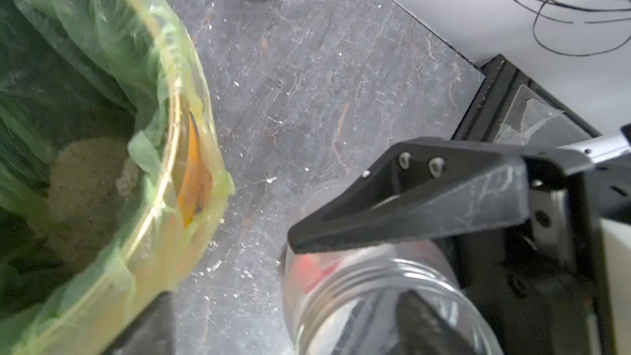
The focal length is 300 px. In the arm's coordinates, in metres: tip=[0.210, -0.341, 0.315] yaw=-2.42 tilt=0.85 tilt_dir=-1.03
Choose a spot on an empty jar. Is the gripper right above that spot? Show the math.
Empty jar: at (360, 305)
Where the gripper would land: (237, 267)
Error right in the image: about 0.024 m
Error up in the image: about -0.001 m
Image right, in the arm's axes = (cos(yaw), sin(yaw)) = (cos(-2.42), sin(-2.42)) = (-0.751, -0.661)
Image up, in the arm's axes = (-sin(yaw), cos(yaw)) = (0.661, -0.751)
Move = error right * image right + error up * image up = 0.024 * (-0.751, -0.661) + (-0.001) * (0.661, -0.751) = (-0.019, -0.015) m
Target = tip + move = (0.210, -0.341) + (-0.019, -0.015) = (0.191, -0.356) m
Distance to move = sqrt((-0.019)^2 + (-0.015)^2) = 0.024 m
Lined up (within 0.02 m)? 0.024 >= 0.02, so no
